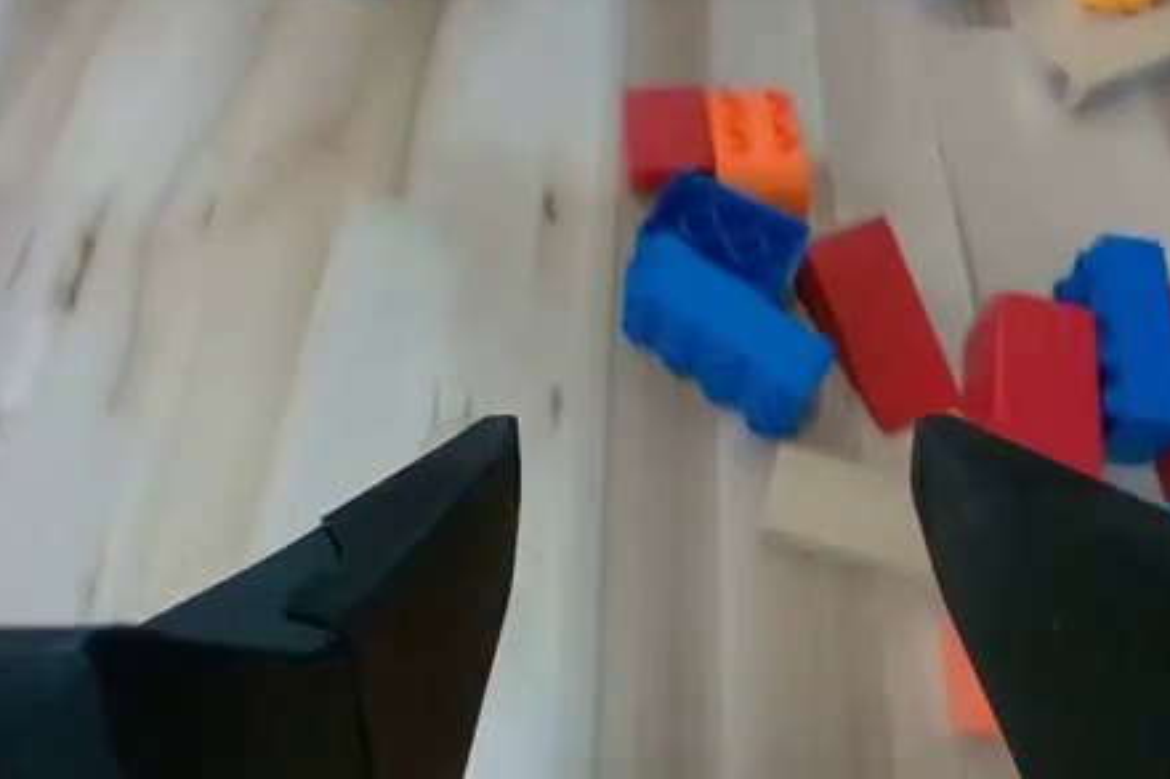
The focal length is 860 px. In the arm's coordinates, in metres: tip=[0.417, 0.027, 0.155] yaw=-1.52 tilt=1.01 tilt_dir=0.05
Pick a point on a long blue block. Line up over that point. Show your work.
Long blue block: at (724, 338)
Where the gripper would land: (677, 721)
Gap right in the image ~ 0.015 m
Gap up in the image ~ 0.091 m
Image right, in the arm's axes = (cos(yaw), sin(yaw)) = (cos(-1.52), sin(-1.52)) = (0.051, -0.999)
Image up, in the arm's axes = (-sin(yaw), cos(yaw)) = (0.999, 0.051)
Move = gap right * image right + gap up * image up = 0.015 * (0.051, -0.999) + 0.091 * (0.999, 0.051) = (0.092, -0.010) m
Target = tip + move = (0.417, 0.027) + (0.092, -0.010) = (0.509, 0.017) m
Distance to move = sqrt(0.092**2 + (-0.010)**2) = 0.093 m
Lined up to begin with (within 0.02 m)? 0.093 >= 0.02, so no
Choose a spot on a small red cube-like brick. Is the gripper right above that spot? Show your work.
Small red cube-like brick: at (666, 112)
Where the gripper would land: (677, 721)
Gap right in the image ~ 0.001 m
Gap up in the image ~ 0.189 m
Image right, in the arm's axes = (cos(yaw), sin(yaw)) = (cos(-1.52), sin(-1.52)) = (0.051, -0.999)
Image up, in the arm's axes = (-sin(yaw), cos(yaw)) = (0.999, 0.051)
Move = gap right * image right + gap up * image up = 0.001 * (0.051, -0.999) + 0.189 * (0.999, 0.051) = (0.189, 0.009) m
Target = tip + move = (0.417, 0.027) + (0.189, 0.009) = (0.606, 0.036) m
Distance to move = sqrt(0.189**2 + 0.009**2) = 0.189 m
Lined up (within 0.02 m)? 0.189 >= 0.02, so no
